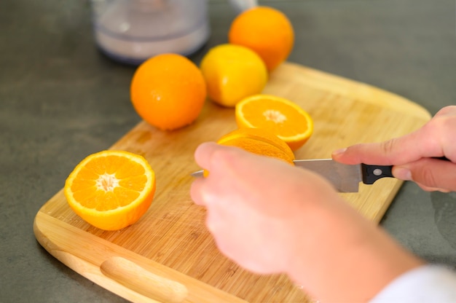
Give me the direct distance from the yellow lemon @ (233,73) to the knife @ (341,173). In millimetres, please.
201 mm
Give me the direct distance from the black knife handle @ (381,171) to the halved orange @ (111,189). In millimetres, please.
245 mm
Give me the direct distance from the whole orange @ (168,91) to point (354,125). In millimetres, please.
209 mm
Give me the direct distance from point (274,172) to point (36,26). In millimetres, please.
661 mm
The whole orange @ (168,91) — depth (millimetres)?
908 mm
